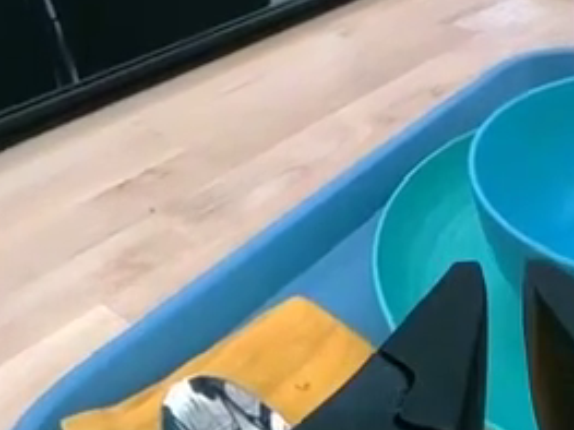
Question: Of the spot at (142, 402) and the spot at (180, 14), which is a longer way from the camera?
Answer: The spot at (180, 14).

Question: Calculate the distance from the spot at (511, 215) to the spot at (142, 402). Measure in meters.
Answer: About 0.166 meters.

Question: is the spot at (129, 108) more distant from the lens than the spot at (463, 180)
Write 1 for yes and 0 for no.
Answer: 1

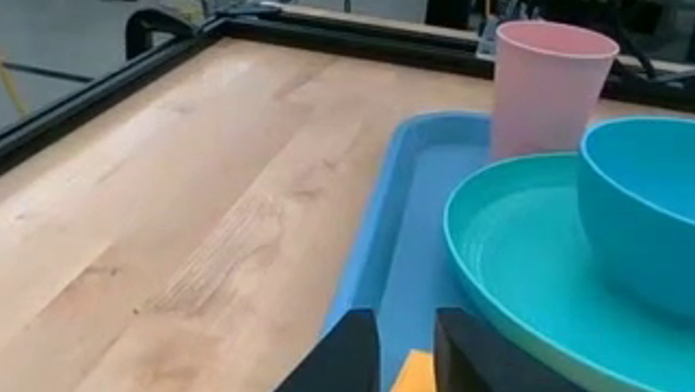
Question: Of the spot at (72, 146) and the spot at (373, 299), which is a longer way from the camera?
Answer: The spot at (72, 146).

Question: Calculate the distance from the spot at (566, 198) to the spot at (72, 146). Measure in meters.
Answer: About 0.367 meters.

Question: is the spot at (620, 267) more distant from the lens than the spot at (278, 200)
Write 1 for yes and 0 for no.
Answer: 0

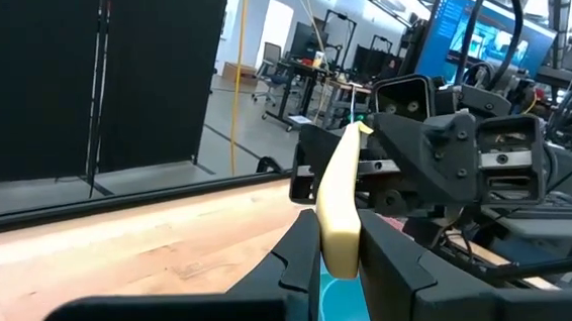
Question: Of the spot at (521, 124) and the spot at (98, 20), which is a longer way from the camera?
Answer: The spot at (98, 20).

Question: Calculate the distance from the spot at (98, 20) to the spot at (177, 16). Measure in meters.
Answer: About 0.557 meters.

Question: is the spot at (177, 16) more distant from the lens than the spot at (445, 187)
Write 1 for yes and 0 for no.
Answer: 1

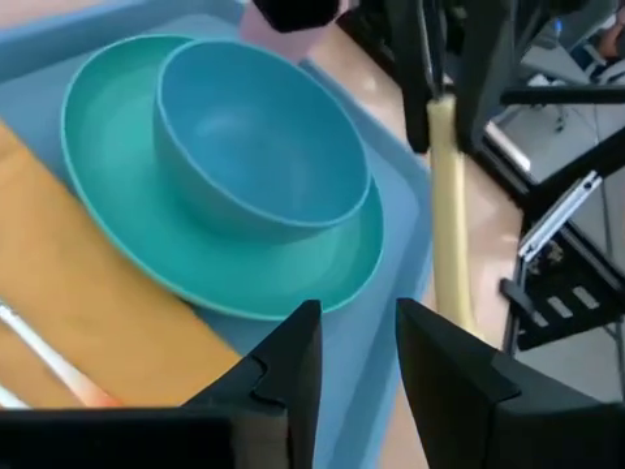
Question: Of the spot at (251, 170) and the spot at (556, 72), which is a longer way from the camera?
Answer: The spot at (556, 72).

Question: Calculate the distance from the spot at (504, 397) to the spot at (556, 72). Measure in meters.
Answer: About 1.246 meters.

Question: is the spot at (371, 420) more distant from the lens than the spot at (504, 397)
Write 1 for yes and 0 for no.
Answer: 1

